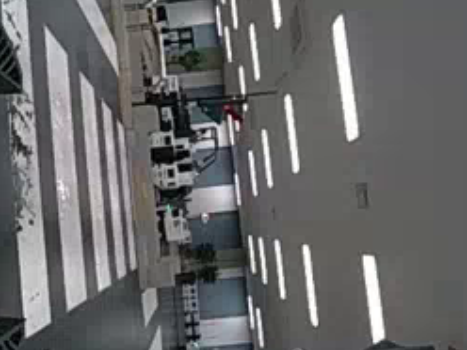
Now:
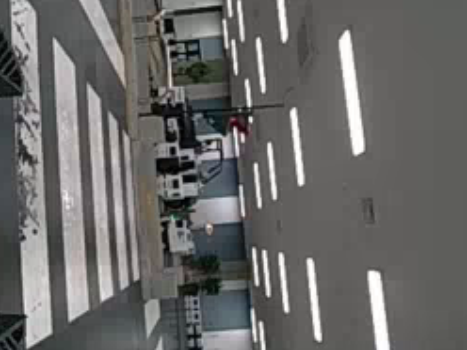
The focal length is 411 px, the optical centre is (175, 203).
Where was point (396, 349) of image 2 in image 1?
[390, 330]
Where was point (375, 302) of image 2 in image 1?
[370, 286]
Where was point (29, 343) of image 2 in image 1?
[28, 333]
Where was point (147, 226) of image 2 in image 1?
[143, 216]
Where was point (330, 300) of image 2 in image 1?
[326, 285]
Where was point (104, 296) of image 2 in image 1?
[102, 285]
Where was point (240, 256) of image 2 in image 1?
[236, 244]
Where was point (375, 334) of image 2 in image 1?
[370, 316]
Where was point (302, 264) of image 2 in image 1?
[298, 250]
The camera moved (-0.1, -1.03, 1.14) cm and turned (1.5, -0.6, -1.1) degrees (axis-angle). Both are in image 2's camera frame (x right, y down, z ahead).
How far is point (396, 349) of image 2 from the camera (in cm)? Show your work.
In image 1: (390, 330)
Lens distortion: small
Without the rotation = (390, 330) rotated by (-1.5, 0.6, 1.1) degrees = (395, 347)
Disparity in y = 347 - 349 = -2 px, too small to triangulate
Depth ≈ 362.1 cm
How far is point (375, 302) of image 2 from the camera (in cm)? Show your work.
In image 1: (370, 286)
Lens distortion: small
Without the rotation = (370, 286) rotated by (-1.5, 0.6, 1.1) degrees = (375, 302)
Disparity in x = 375 - 375 = 0 px, too small to triangulate
Depth ≈ 389.6 cm
